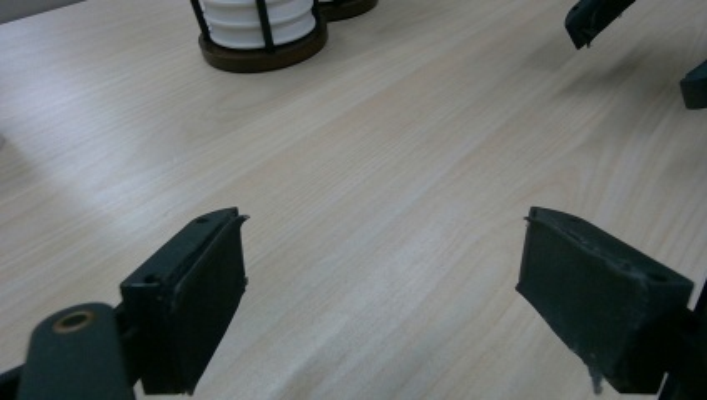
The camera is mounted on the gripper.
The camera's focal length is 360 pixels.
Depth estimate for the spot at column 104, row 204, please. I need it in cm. Its depth is about 19.0 centimeters.
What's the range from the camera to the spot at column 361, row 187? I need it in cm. Its depth is about 18.7 centimeters.
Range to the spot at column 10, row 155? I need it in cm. Roughly 22.4 centimeters.
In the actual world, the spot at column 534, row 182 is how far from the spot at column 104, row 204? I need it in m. I get 0.224 meters.
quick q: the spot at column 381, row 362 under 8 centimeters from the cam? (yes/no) No
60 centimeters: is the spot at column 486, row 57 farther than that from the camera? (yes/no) No
